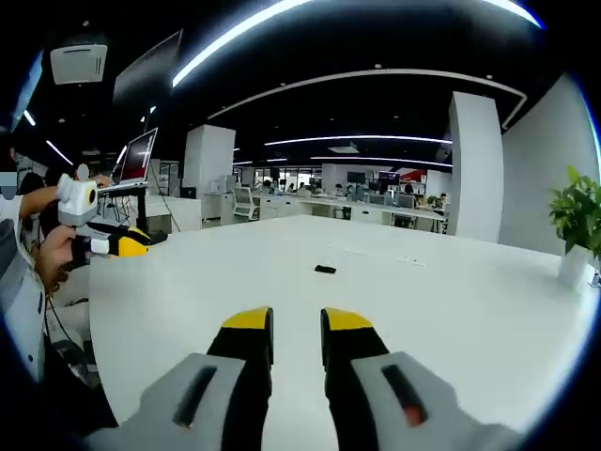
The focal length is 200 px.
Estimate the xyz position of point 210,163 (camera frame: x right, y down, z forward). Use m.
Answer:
(-2.167, -1.577, 4.282)

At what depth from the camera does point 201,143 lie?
4002 millimetres

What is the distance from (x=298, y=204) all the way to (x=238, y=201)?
1217 millimetres

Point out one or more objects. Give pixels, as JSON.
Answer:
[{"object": "table", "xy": [452, 310]}]

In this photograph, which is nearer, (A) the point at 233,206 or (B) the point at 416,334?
(B) the point at 416,334

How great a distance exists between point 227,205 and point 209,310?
388.9 cm

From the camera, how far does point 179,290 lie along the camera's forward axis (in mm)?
297

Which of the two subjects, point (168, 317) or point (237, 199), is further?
point (237, 199)

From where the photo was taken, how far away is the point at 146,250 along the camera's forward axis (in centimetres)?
25.0

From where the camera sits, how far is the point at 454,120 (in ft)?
6.356

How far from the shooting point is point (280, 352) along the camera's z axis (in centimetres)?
19.9

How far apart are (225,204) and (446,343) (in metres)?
4.154

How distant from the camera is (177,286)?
1.024ft

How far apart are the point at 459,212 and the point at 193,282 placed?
9.221ft

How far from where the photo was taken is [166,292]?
0.280m

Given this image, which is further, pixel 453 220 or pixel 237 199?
pixel 237 199

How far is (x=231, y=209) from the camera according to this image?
381.6cm

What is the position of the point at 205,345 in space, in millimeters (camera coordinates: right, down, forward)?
(-113, 140, 187)
